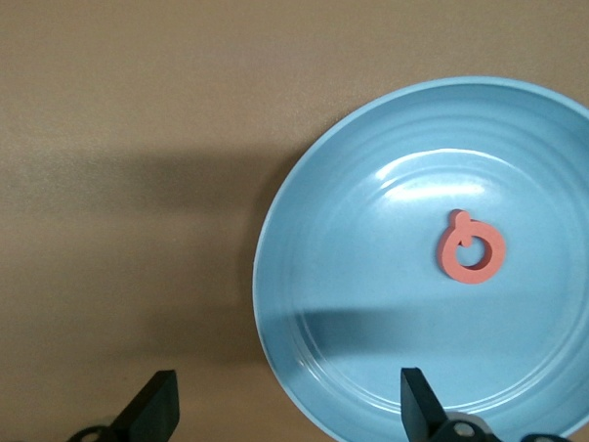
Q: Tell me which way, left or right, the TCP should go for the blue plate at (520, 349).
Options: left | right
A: right
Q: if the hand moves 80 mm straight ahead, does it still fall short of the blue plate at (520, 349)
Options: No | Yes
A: No
